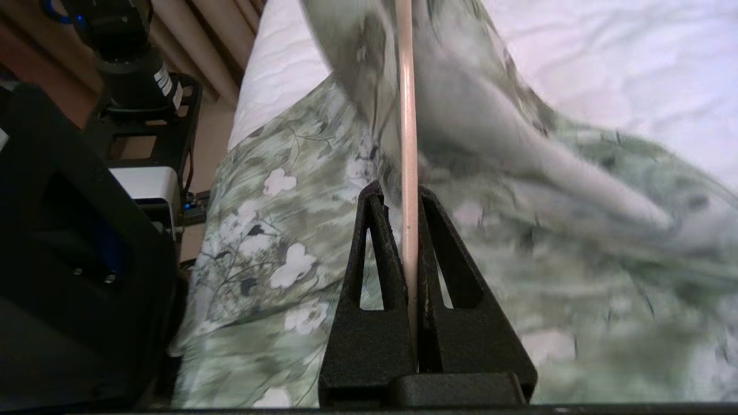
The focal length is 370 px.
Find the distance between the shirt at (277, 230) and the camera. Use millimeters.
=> 398 mm
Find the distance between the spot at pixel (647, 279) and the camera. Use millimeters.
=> 265 mm
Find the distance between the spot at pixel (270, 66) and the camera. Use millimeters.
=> 611 mm
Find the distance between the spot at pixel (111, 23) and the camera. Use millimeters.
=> 483 mm
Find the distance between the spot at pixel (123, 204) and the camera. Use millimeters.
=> 387 mm
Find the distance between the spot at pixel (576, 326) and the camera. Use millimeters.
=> 263 mm
